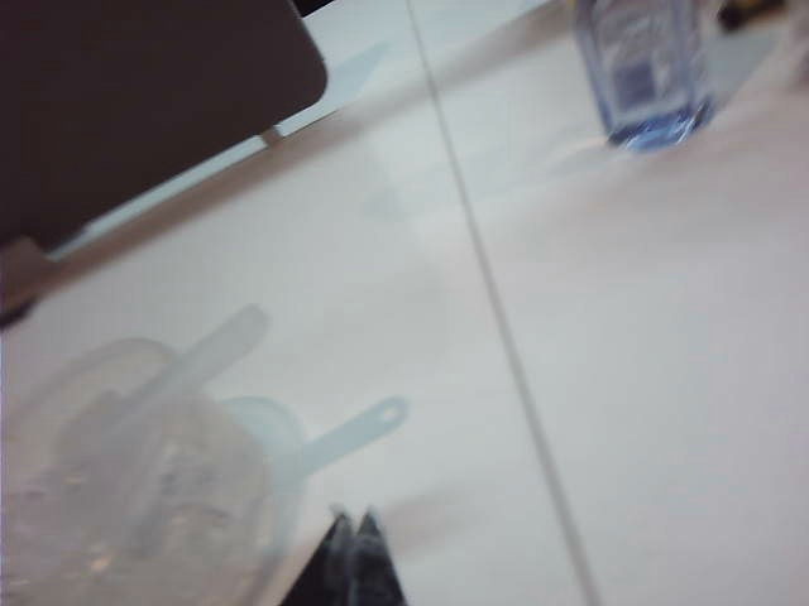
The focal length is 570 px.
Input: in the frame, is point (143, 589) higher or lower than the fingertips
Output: lower
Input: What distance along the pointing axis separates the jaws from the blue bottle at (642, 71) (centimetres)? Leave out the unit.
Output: 28
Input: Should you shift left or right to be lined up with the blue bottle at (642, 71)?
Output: right
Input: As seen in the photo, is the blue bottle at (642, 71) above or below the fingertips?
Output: above
